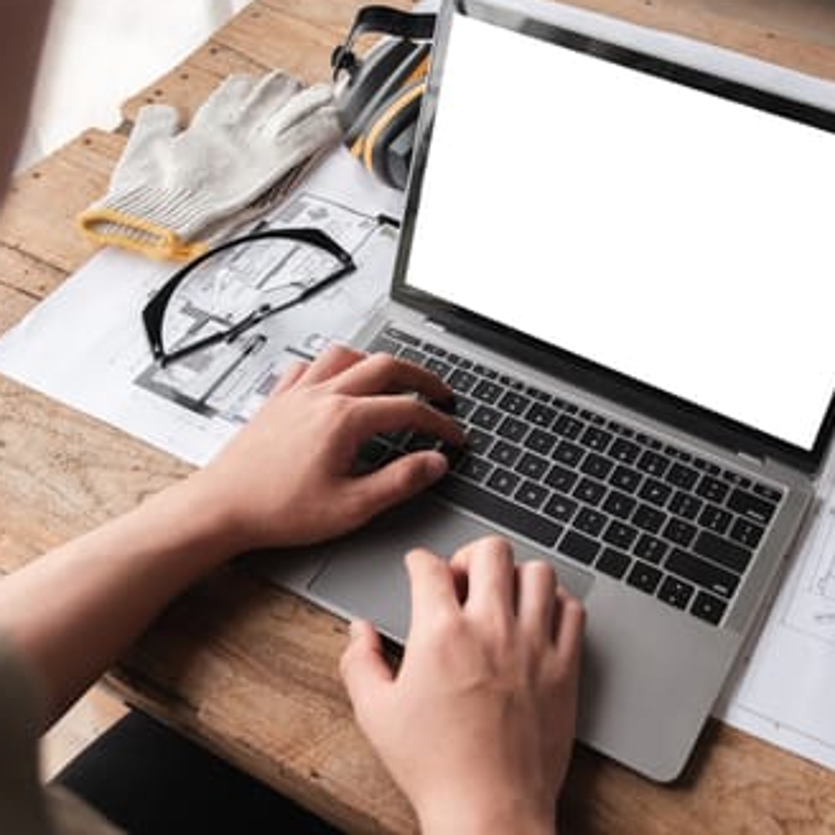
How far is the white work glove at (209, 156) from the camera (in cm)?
96.3
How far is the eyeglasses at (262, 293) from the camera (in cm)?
88.3
